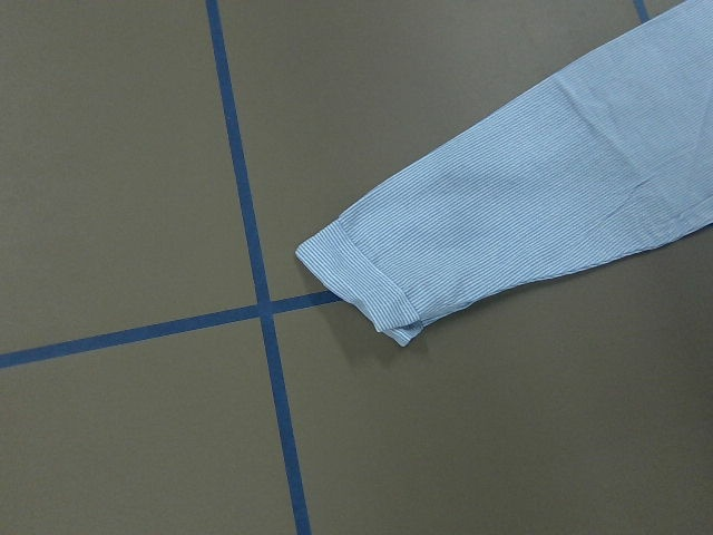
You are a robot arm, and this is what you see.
The depth at pixel (325,229) is 16in.
Looking through the camera, pixel (547,302) is about 17in away.
The straight-line distance between pixel (48,410) and pixel (142,426) is 3in.
In the comparison between pixel (142,426) and pixel (285,95), the closer to the camera is pixel (142,426).
